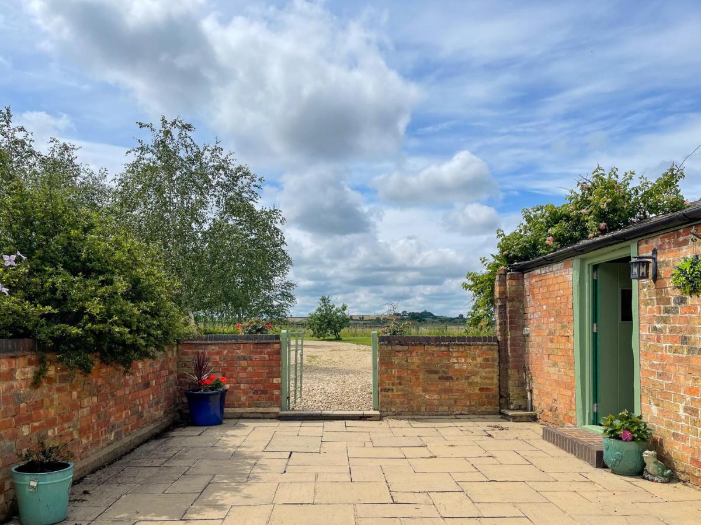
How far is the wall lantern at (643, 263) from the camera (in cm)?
482.0
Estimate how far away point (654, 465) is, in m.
4.46
